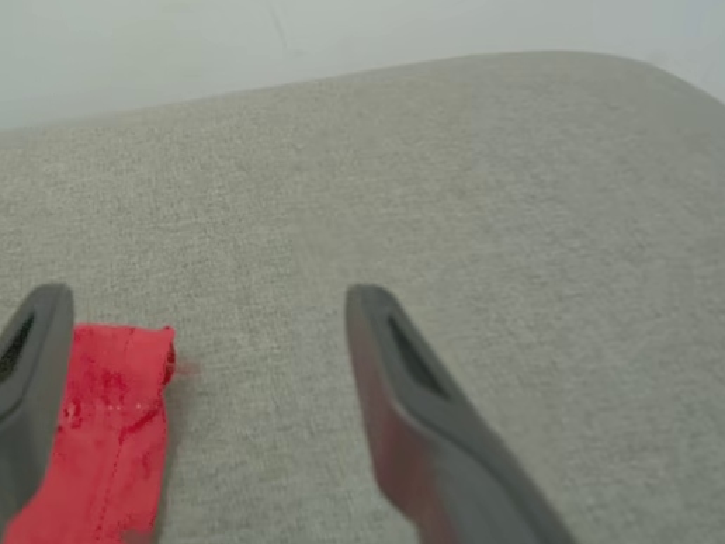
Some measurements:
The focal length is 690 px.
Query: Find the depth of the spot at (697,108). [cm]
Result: 37.0 cm
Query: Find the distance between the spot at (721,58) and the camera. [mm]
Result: 666 mm
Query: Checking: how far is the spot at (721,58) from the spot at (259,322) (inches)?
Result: 23.4 in
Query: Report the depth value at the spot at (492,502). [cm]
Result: 7.5 cm
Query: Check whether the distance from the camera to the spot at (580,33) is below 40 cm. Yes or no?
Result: no
